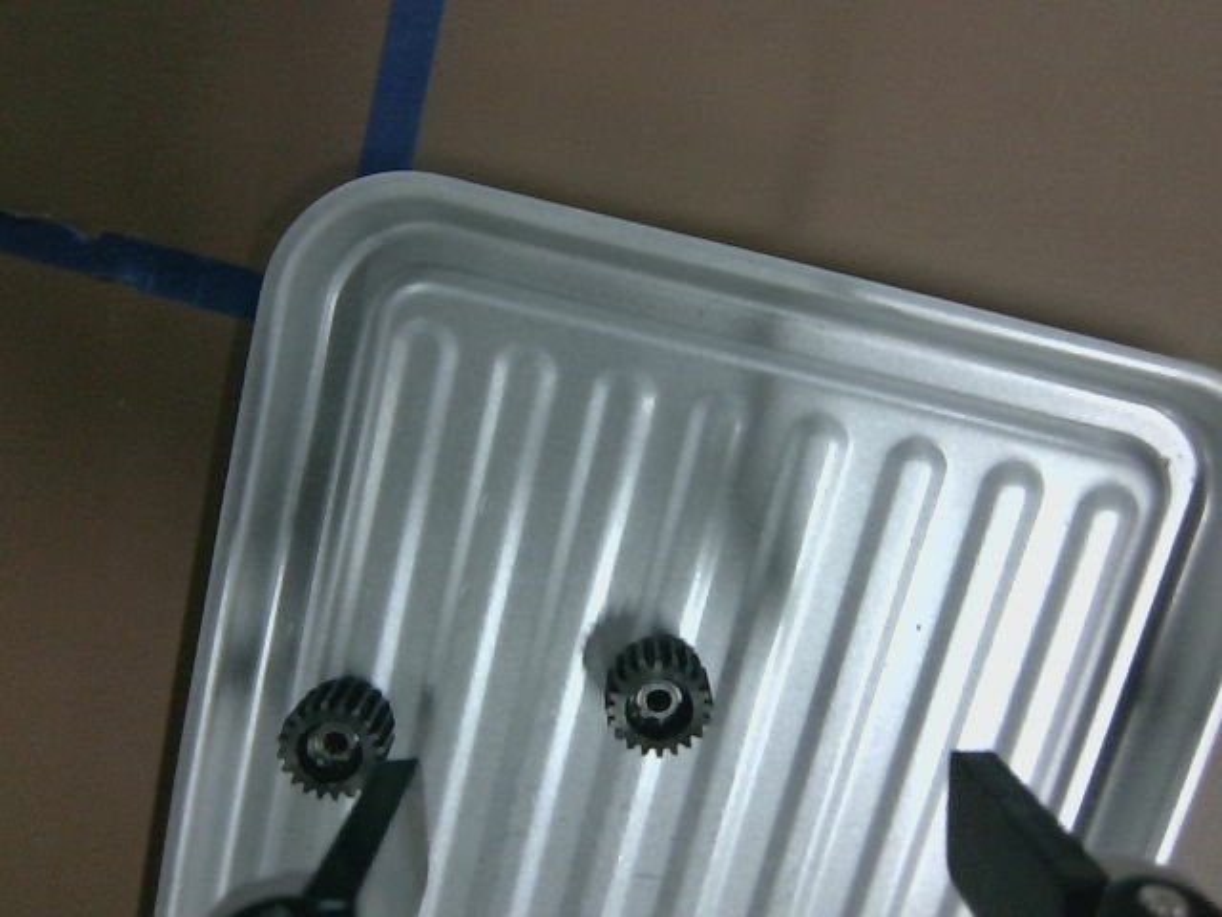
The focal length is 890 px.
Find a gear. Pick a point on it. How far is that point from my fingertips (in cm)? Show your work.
Where the fingertips would meet: pixel (680, 778), depth ~ 16.0 cm
Gear: pixel (659, 696), depth ~ 18.0 cm
Ahead = object depth - fingertip depth = 18.0 - 16.0 = 2.0 cm
Right of the fingertips ~ -0.3 cm
Down from the fingertips ~ -1.0 cm
Total distance = sqrt(ahead**2 + right**2 + down**2) = sqrt(2.0**2 + (-0.3)**2 + (-1.0)**2) = 2.3 cm
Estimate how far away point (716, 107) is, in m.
0.169
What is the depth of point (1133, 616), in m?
0.182
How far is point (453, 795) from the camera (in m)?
0.192
